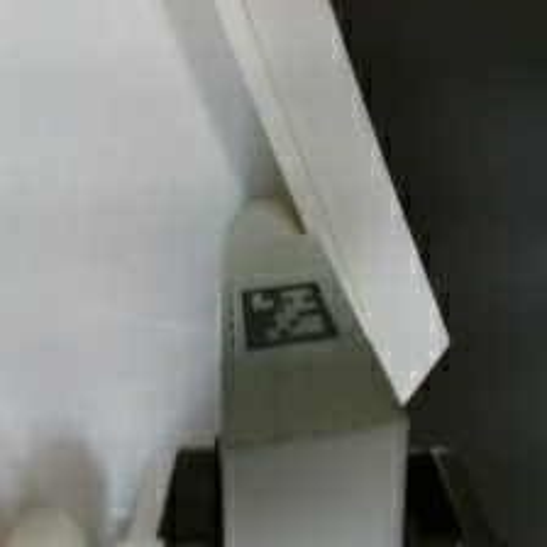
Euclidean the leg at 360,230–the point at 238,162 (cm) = 4.8
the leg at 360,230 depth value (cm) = 12.3
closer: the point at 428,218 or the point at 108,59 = point at 108,59
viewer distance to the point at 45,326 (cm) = 14.5
